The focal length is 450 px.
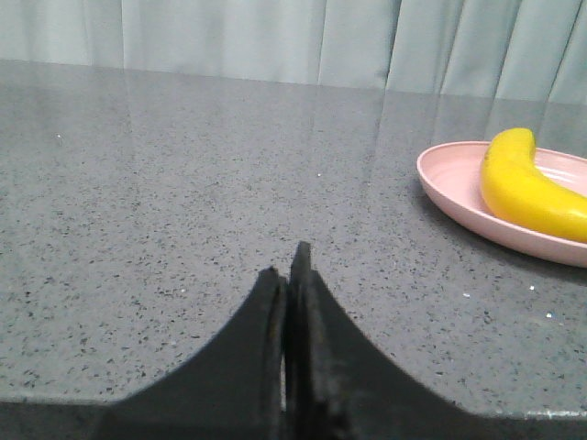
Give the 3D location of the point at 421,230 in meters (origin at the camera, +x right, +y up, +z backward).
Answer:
(0.091, -0.022, -0.322)

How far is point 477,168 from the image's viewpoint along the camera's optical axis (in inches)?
16.38

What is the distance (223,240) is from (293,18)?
53.2 cm

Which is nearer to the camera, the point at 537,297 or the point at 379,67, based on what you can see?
the point at 537,297

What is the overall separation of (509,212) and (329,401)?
276 millimetres

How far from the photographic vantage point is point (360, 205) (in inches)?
13.84

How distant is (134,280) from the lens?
24.4 centimetres

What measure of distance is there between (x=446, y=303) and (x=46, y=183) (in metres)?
0.295

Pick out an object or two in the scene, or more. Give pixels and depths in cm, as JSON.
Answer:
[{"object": "banana", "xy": [526, 184], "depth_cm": 30.2}, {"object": "plate", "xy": [459, 188], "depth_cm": 37.9}]

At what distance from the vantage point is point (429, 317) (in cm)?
23.6

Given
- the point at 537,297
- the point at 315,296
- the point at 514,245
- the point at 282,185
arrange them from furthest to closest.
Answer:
the point at 282,185, the point at 514,245, the point at 537,297, the point at 315,296

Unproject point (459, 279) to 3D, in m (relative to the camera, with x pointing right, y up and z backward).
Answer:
(0.099, -0.048, -0.270)

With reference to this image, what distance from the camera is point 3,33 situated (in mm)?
723

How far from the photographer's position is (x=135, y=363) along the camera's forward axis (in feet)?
0.634

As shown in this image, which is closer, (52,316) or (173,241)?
(52,316)

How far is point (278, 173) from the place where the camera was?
39.8cm

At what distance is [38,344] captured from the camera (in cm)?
19.9

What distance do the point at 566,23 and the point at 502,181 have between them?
22.60 inches
